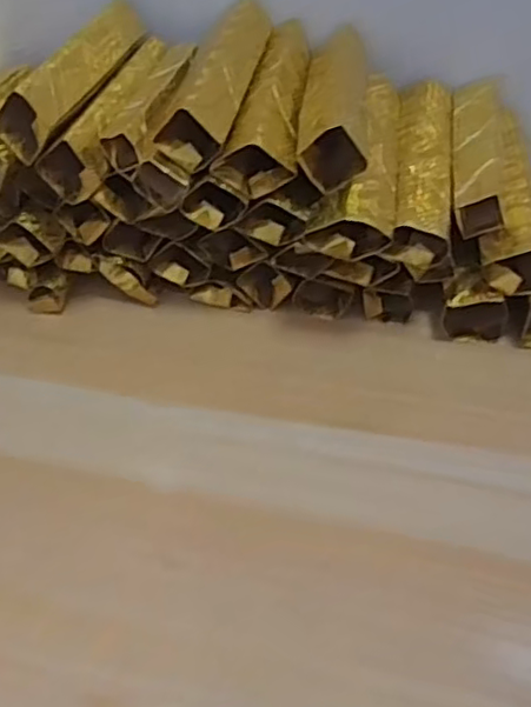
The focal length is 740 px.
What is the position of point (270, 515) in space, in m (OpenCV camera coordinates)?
(0.002, 0.069, 0.327)

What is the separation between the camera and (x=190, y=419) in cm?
36.1

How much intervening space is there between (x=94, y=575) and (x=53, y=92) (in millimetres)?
233

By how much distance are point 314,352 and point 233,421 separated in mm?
69

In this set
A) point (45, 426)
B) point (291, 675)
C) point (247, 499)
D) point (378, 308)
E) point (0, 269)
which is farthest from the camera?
point (0, 269)

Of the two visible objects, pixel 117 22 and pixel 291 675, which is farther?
pixel 117 22

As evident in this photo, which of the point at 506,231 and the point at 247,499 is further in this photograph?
the point at 506,231

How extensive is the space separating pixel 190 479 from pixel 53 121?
18.9cm

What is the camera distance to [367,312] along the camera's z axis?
0.41m

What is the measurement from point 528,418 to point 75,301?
0.840 feet

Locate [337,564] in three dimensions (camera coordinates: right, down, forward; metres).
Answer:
(0.029, 0.085, 0.312)

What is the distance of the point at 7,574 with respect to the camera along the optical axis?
31.7 centimetres

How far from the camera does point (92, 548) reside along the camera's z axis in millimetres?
323

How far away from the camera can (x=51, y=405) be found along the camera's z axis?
38.1 centimetres

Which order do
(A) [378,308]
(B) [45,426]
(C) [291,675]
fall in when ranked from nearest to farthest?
(C) [291,675], (B) [45,426], (A) [378,308]

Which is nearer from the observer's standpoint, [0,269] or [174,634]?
[174,634]

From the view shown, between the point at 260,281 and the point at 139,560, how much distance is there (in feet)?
0.56

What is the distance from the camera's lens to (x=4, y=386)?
0.39m

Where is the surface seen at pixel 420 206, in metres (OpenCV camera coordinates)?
(0.077, -0.073, 0.369)

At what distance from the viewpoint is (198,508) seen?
0.33 m

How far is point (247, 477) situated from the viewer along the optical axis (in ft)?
1.11

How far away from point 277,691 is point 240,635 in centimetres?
2.4

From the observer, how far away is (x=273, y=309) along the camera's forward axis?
423mm
